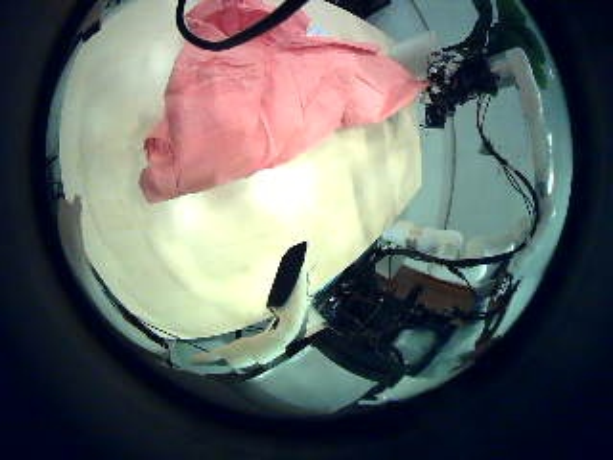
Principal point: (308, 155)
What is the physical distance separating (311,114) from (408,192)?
1.948 ft

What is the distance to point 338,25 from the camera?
30.3 cm

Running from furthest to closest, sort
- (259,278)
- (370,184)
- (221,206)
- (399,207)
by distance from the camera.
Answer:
(399,207)
(370,184)
(259,278)
(221,206)

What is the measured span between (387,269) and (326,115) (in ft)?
4.941

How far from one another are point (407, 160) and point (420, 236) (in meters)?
0.296

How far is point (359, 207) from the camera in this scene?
347 millimetres

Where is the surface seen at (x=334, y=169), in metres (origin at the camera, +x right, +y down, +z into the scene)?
(0.053, 0.029, 0.295)

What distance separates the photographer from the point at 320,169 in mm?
276

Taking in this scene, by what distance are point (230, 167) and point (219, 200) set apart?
78 millimetres

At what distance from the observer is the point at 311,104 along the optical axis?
0.213m

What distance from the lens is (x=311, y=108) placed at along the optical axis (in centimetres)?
21.3

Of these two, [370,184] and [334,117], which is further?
[370,184]

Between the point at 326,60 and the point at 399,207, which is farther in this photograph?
the point at 399,207

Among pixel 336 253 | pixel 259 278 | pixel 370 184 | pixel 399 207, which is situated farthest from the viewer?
pixel 399 207

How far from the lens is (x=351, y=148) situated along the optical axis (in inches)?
12.69

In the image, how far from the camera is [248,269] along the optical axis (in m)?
0.196

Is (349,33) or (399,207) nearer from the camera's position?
(349,33)

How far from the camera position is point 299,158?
25.1 cm

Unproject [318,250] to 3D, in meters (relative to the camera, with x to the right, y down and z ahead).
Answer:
(0.022, 0.205, 0.279)

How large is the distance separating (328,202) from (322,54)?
0.944ft

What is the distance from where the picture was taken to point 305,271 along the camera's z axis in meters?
0.261

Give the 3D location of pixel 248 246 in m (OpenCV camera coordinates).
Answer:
(-0.098, 0.147, 0.199)

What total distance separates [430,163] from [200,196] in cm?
134.8
